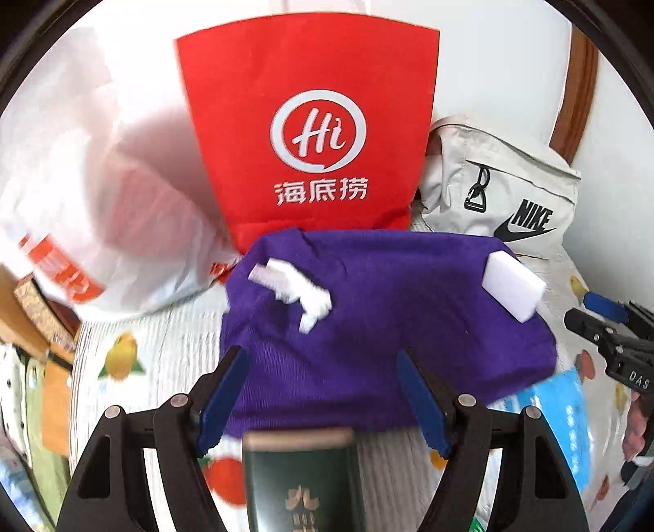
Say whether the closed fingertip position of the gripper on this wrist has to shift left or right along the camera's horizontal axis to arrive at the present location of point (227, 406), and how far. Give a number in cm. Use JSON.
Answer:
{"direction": "left", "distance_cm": 3.7}

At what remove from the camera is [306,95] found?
0.166 metres

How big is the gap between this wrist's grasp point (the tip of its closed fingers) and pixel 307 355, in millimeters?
111

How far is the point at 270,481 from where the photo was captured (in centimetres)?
12.5

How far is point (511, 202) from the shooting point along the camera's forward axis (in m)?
0.262

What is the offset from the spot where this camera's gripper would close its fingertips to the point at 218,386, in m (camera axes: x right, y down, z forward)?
(-0.038, 0.003, -0.049)

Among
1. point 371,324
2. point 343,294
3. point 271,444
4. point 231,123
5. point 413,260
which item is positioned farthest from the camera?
point 413,260

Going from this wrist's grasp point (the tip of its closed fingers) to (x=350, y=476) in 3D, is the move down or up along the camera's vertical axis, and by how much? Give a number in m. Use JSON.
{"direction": "down", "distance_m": 0.091}

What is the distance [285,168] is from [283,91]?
0.079 meters

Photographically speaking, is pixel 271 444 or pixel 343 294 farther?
pixel 343 294

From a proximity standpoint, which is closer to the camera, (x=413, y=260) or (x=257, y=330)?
(x=257, y=330)

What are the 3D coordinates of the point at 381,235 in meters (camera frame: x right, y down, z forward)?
(0.071, -0.058, 0.293)

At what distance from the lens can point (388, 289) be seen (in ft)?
0.932

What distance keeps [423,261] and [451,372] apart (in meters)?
0.145

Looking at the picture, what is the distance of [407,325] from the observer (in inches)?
10.14

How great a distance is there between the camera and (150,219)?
0.620 feet

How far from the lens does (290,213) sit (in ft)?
0.893

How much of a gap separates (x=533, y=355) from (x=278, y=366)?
28.9cm

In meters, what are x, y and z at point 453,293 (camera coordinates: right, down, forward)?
(0.161, 0.011, 0.280)

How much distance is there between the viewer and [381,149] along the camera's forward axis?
216mm

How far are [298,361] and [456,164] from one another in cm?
30.9

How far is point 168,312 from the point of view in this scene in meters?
0.266

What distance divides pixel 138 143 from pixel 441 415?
1.358ft

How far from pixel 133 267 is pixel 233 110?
0.167m

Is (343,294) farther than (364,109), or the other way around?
(343,294)

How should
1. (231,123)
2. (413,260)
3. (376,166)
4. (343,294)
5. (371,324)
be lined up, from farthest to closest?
1. (413,260)
2. (343,294)
3. (371,324)
4. (376,166)
5. (231,123)

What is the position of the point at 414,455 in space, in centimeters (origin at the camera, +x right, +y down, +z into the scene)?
(8.5, 15.8, 18.2)
